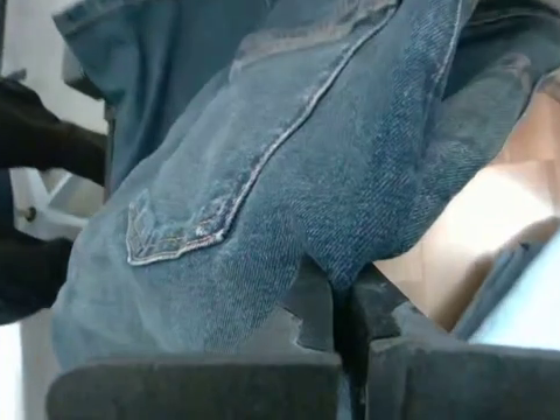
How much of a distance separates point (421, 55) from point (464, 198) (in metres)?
0.180

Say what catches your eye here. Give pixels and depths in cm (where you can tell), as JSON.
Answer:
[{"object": "jeans", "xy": [340, 271], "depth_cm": 9.1}, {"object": "stitched back pocket", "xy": [198, 222]}]

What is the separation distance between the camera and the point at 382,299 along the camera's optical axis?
7.7cm

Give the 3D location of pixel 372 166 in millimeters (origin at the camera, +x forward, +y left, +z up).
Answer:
(100, -25, 12)

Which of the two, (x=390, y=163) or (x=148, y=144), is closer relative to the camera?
(x=390, y=163)

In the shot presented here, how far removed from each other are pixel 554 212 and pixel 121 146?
11.45 inches

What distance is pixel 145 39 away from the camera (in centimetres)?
26.5

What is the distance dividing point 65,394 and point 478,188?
0.902ft

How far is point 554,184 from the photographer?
0.796 ft

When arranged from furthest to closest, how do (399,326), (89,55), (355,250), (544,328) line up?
(89,55), (544,328), (355,250), (399,326)

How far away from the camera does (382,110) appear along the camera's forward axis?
105mm

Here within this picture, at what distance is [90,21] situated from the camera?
0.255 m

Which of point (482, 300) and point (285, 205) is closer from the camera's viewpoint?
point (285, 205)

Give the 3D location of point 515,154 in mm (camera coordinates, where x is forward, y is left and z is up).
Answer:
(253, -160, 38)

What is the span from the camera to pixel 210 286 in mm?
114

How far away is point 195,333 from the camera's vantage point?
4.61 inches

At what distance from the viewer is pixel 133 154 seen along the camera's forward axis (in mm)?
254

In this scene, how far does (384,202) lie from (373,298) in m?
0.030
